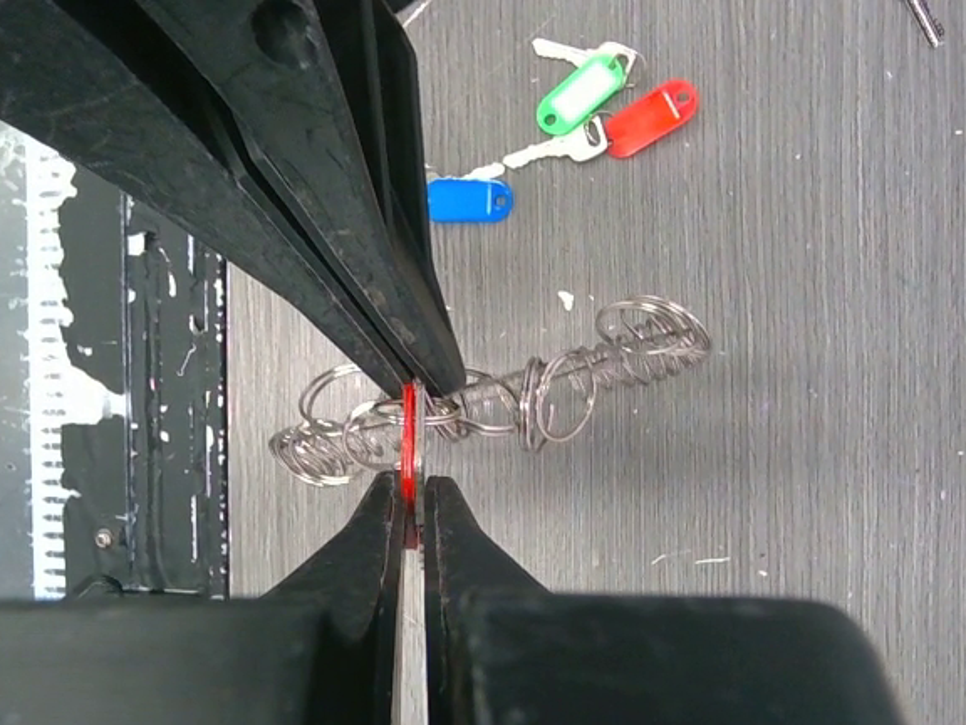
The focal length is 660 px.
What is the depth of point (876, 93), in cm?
31.5
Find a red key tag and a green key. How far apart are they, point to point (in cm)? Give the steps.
Red key tag: pixel (641, 125), depth: about 32.8 cm
Green key: pixel (599, 76), depth: about 33.1 cm
Difference in the image plane: about 3.3 cm
Depth difference = 33.1 - 32.8 = 0.3 cm
Total distance = sqrt(difference in the image plane^2 + depth difference^2) = sqrt(3.3^2 + 0.3^2) = 3.3 cm
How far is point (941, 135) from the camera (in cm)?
31.1
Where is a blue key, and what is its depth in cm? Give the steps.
Position in the image: (455, 200)
Edge pixels: (470, 180), (470, 222)
Size in the image = 222 - 180 = 42 px
Real size: about 2.2 cm
Distance = focal length * real size / size in the image = 660 * 2.2 / 42 = 34.6 cm
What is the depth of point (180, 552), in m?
0.39
